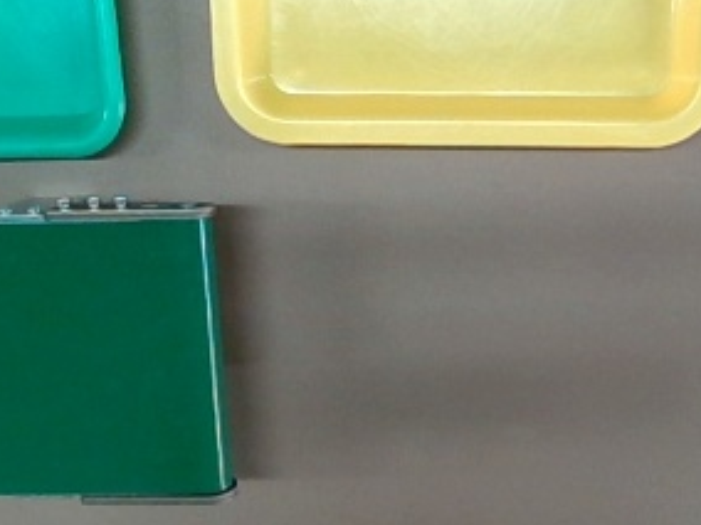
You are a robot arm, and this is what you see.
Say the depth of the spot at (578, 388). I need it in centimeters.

55.0 cm.

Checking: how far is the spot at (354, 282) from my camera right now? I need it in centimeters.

55.2 cm.

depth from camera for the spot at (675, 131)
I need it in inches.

19.3 in.

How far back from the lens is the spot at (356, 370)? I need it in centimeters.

56.3 cm.

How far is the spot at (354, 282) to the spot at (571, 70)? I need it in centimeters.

16.9 cm.

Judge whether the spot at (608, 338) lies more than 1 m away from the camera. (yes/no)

No.

